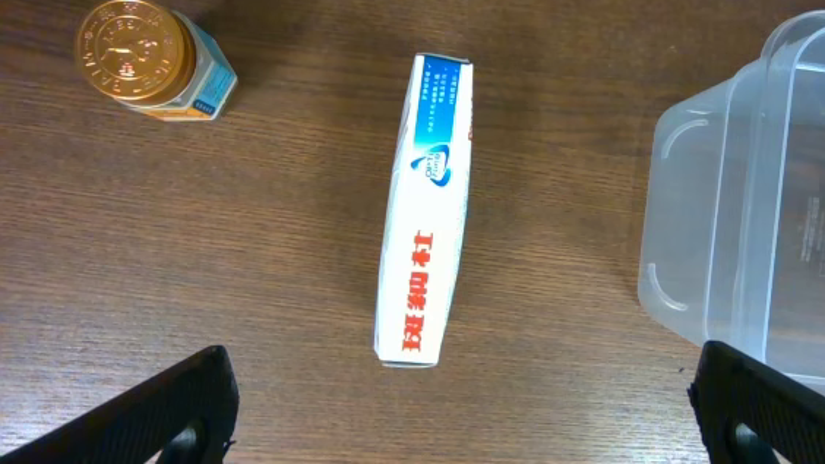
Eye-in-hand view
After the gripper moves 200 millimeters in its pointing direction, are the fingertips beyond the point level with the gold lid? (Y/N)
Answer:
Y
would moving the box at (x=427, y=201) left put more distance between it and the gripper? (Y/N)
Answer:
Y
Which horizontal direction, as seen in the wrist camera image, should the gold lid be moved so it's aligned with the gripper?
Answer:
right
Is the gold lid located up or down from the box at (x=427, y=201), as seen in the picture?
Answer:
up
